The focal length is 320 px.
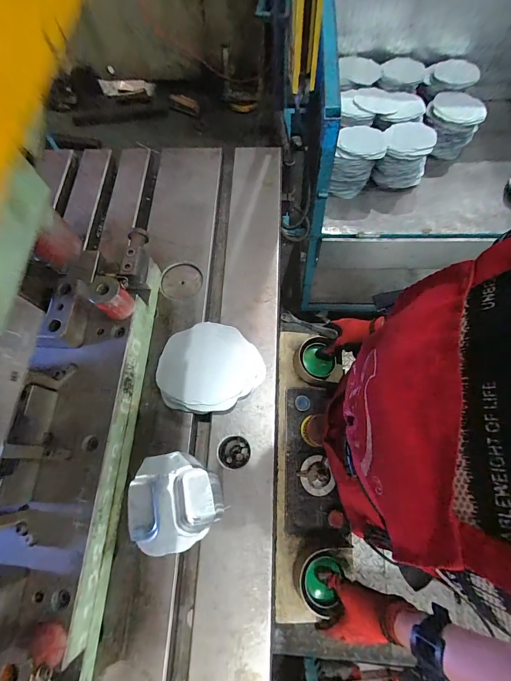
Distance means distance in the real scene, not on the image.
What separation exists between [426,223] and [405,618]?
3.348 ft

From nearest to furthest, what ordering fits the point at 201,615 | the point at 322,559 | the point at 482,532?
the point at 482,532
the point at 201,615
the point at 322,559

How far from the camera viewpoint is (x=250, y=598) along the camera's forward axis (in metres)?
0.456

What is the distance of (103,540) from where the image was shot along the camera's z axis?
45.1 centimetres

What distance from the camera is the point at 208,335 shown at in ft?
1.855

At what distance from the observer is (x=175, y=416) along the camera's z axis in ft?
1.781

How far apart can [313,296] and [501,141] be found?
0.830 m

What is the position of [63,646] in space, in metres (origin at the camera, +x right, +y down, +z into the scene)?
(-0.224, 0.357, 0.368)

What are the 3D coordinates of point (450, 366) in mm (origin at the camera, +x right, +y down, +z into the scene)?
(143, 19, 233)

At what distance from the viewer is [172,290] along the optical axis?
0.641 metres

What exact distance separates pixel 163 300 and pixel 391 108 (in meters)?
0.923

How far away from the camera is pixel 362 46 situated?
0.967 metres

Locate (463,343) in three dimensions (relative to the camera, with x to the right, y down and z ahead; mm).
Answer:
(160, 2, 243)

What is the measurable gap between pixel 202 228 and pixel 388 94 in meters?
0.785

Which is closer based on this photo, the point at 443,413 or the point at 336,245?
the point at 443,413

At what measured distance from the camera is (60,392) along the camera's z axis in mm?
472

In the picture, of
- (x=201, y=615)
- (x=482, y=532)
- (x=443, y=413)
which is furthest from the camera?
(x=201, y=615)

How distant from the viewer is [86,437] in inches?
17.90

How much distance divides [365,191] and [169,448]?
101.3 centimetres

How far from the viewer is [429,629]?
1.257ft

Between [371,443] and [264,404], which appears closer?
[371,443]

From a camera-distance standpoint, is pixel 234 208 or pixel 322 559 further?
pixel 234 208

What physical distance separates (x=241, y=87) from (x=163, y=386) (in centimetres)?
225.4
